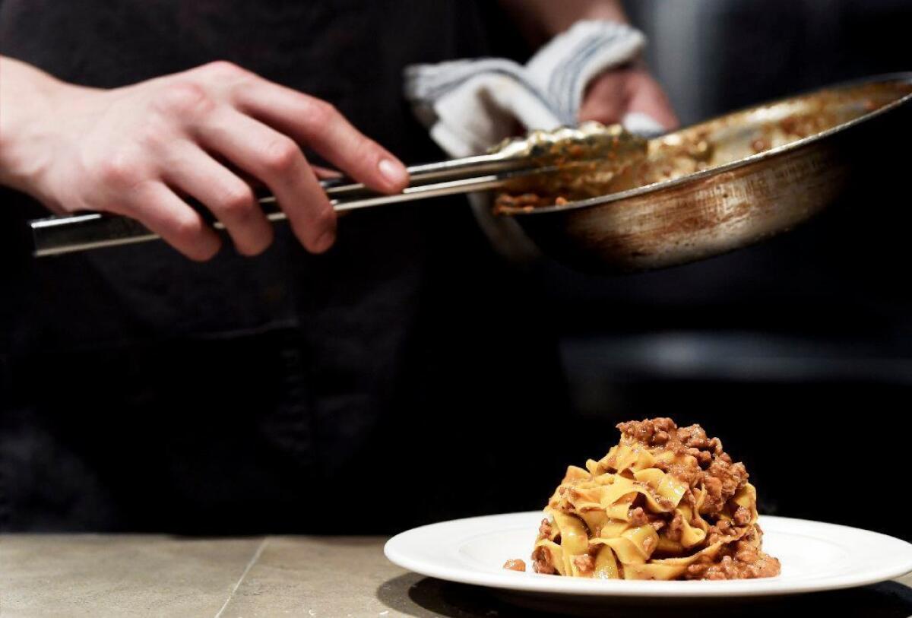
Using depth, how far is the metal tongs seen at [425, 182] from the white towel seen at [520, 97]? Give it in inches. -> 6 inches.
Between point [226, 524] and the pasta on plate seen at [653, 511], what's the distance? Give it in inches. -> 14 inches.
depth check: the pasta on plate seen at [653, 511] beyond the metal tongs seen at [425, 182]? Answer yes or no. -> No.
The white towel seen at [520, 97]: more than 53 inches from the lens or not? Answer yes or no. -> No.
Point [181, 153] closer than point [226, 524]? Answer yes or no. -> Yes.
Find the depth of point [358, 97]. Give it in inches. -> 39 inches.
How far is point [662, 526] from me, looking through this camera? Give it in inches. -> 28 inches.
How far from point [358, 97] is point [181, 153]? Give it in inches. -> 7 inches.
